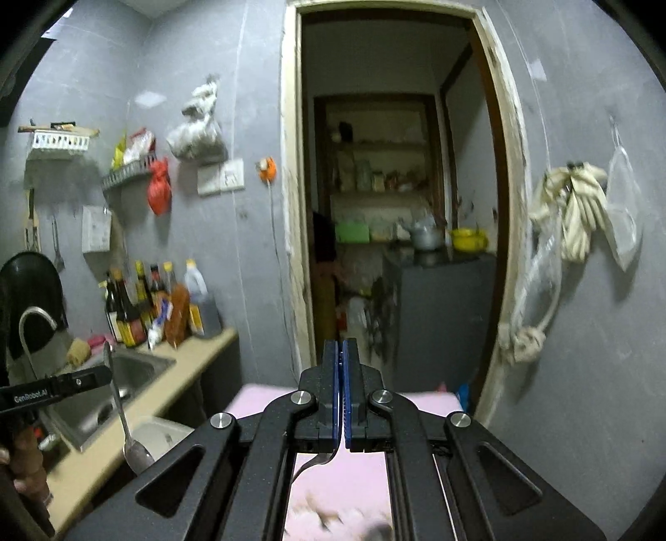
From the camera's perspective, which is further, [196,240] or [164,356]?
[196,240]

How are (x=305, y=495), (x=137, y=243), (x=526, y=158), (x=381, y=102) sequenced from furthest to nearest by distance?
(x=381, y=102) → (x=137, y=243) → (x=526, y=158) → (x=305, y=495)

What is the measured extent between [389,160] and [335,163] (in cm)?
44.0

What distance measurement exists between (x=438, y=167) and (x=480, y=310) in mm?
1155

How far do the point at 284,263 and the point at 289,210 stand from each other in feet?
0.51

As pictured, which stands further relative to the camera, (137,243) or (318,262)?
(318,262)

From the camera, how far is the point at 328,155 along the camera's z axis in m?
1.79

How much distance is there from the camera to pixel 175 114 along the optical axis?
64.3 centimetres

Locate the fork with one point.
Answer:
(319, 458)

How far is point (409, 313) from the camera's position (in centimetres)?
110.7

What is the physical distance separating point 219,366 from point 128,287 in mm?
462

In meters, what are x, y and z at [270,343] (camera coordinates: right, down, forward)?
(-0.216, 0.209, 0.822)

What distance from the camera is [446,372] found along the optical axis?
1189mm

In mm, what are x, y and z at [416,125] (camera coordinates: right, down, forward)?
(668, -1269, 1732)

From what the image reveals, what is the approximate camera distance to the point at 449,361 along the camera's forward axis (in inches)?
46.08

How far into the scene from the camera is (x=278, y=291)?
0.77 meters

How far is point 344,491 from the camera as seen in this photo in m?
0.28

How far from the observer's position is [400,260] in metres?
1.28
